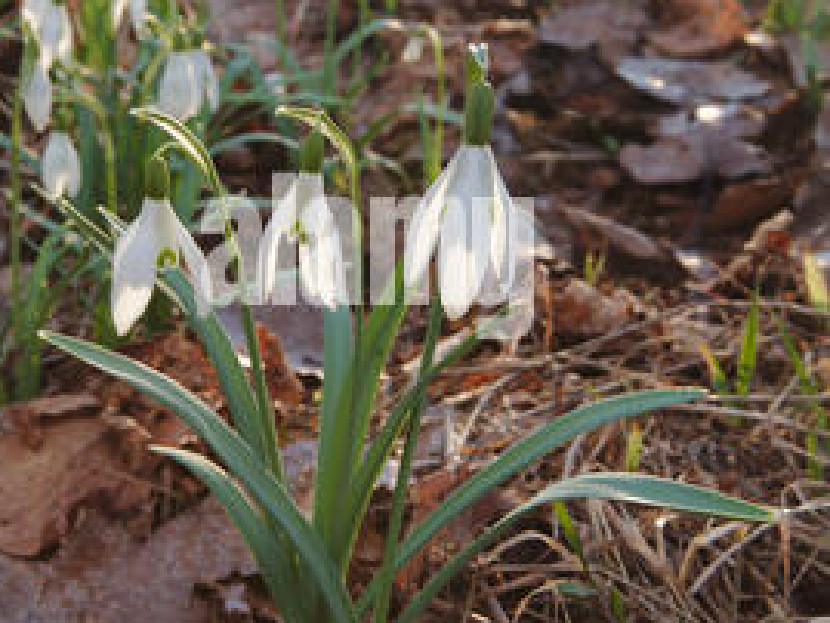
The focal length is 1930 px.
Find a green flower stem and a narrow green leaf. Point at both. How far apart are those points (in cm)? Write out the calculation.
Green flower stem: pixel (402, 482), depth ≈ 26.7 cm
Narrow green leaf: pixel (532, 454), depth ≈ 26.9 cm
Difference in the image plane ≈ 1.8 cm
Depth difference = 26.9 - 26.7 = 0.2 cm
Straight-line distance = √(difference in the image plane² + depth difference²) = √(1.8² + 0.2²) = 1.8 cm
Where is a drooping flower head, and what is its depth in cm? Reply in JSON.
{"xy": [467, 214], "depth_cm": 24.7}
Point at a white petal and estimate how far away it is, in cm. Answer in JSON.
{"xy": [464, 232], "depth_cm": 24.6}
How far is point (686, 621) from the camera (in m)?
0.32
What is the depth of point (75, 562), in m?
0.34
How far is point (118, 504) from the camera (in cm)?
35.0
